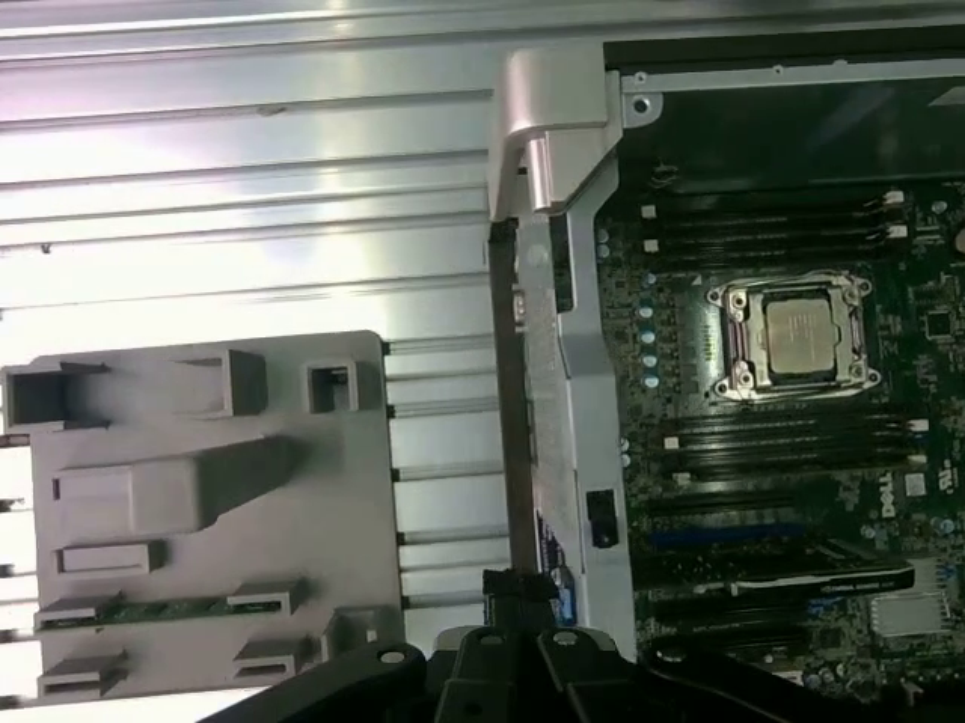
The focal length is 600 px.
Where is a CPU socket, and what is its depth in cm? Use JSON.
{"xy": [795, 345], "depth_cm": 35.3}
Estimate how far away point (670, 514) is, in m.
0.35
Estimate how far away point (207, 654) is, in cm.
35.8
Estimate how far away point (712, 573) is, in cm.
29.6
